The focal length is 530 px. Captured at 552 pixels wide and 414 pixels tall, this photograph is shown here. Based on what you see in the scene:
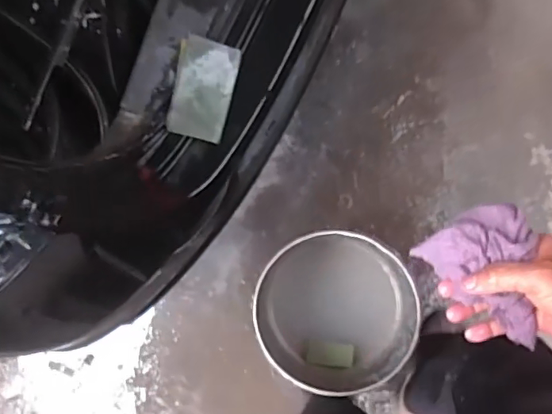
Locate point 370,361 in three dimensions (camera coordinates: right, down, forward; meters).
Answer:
(0.200, 0.329, 1.107)

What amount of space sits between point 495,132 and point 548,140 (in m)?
0.127

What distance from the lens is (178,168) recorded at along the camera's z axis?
0.679 metres

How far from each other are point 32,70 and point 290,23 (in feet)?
1.292

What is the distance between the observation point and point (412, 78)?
131.7 centimetres

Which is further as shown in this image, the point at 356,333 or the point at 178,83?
the point at 356,333

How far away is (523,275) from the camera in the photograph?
420 mm

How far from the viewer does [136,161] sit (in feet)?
2.098

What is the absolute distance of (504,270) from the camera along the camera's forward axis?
43.0 centimetres

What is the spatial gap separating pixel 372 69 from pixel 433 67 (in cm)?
14.0

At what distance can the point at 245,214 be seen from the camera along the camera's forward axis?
131.3 cm

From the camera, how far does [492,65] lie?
1371 millimetres

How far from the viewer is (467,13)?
138.8 centimetres

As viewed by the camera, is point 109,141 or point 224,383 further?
point 224,383

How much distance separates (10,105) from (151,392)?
0.816 m

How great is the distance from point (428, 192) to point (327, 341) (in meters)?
0.443

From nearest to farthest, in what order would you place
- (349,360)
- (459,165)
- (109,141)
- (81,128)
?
(109,141), (81,128), (349,360), (459,165)

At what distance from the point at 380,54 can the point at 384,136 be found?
0.204 m

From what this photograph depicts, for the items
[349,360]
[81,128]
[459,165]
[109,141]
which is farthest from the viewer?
[459,165]

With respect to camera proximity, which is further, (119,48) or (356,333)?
(356,333)

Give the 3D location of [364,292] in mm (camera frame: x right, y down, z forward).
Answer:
(185, 182, 1116)

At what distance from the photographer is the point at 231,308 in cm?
131.6

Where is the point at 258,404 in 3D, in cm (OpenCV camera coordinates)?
(-4.4, 50.3, 129.6)
